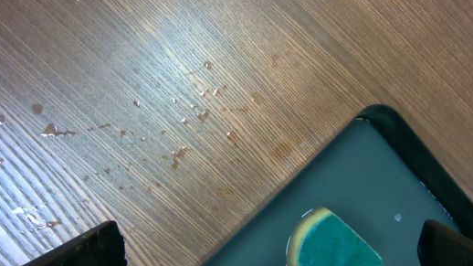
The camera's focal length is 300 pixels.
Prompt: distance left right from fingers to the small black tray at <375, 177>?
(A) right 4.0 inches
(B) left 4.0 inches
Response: A

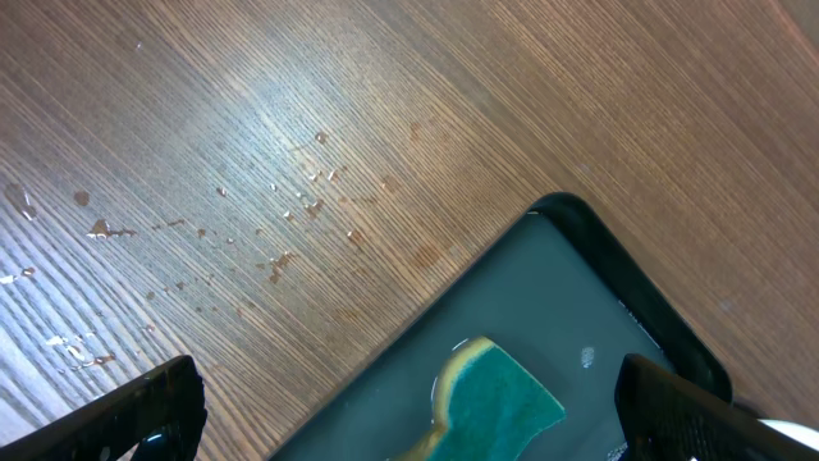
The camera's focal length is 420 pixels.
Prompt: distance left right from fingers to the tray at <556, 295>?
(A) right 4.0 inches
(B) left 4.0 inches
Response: A

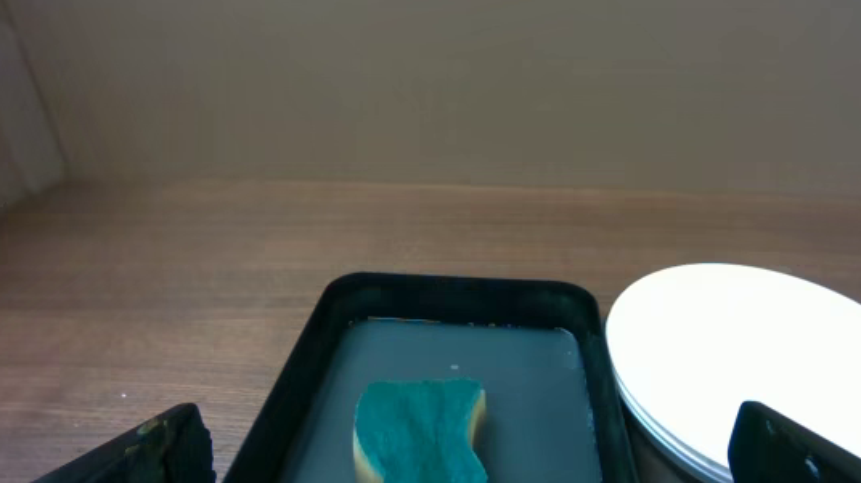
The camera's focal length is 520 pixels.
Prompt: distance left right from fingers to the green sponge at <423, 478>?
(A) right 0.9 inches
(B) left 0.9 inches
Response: B

